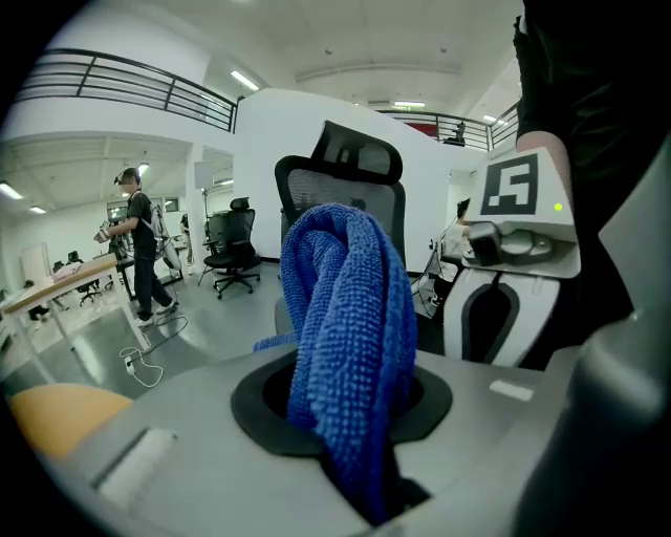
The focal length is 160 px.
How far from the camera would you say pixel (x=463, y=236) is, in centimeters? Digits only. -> 121.9
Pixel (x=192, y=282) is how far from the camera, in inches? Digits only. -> 79.1
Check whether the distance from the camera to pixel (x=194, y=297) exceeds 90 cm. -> Yes.
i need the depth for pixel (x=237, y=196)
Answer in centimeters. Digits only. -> 282.5
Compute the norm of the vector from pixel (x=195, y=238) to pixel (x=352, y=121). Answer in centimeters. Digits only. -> 325.1
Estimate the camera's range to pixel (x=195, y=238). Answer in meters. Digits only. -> 2.221
